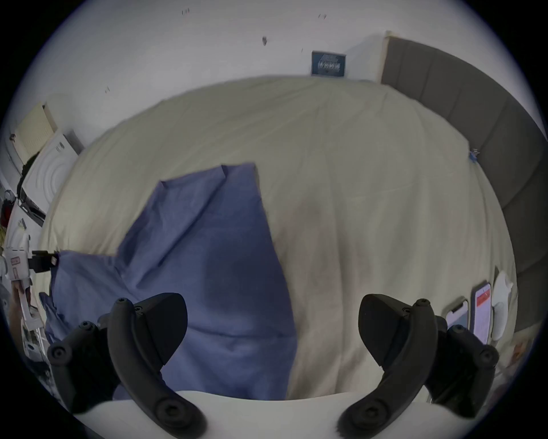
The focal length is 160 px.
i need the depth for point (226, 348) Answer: 4.1 inches
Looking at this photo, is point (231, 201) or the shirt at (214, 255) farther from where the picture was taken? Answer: point (231, 201)
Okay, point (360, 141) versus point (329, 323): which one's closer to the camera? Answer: point (329, 323)
